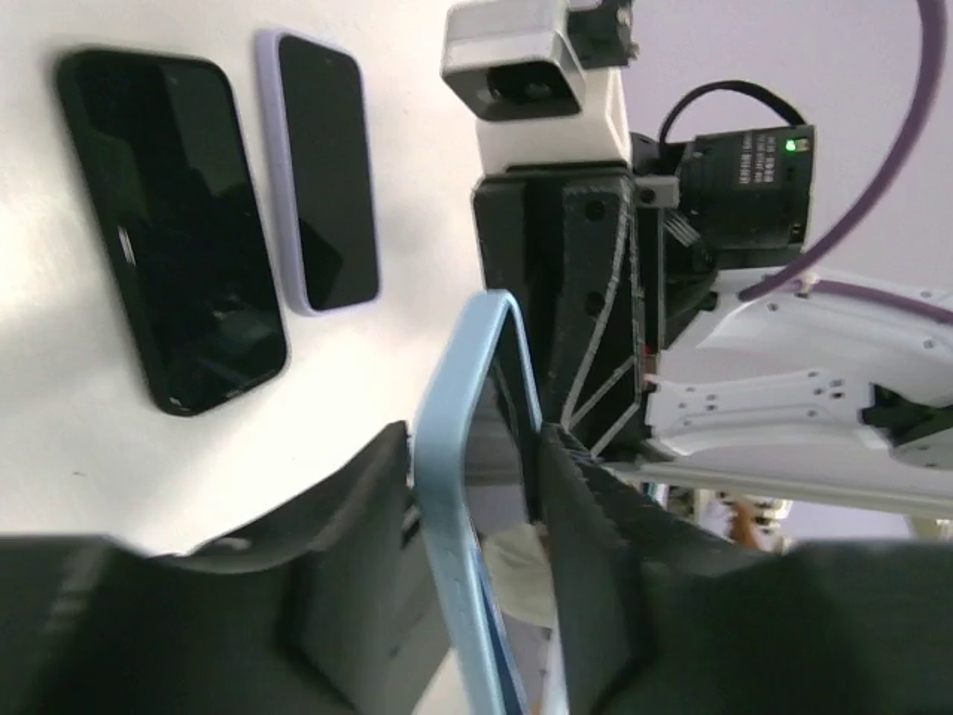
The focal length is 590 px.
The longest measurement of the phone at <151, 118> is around 0.149 m.
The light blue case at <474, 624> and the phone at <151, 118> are 0.230 m apart.
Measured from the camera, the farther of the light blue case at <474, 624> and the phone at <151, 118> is the phone.
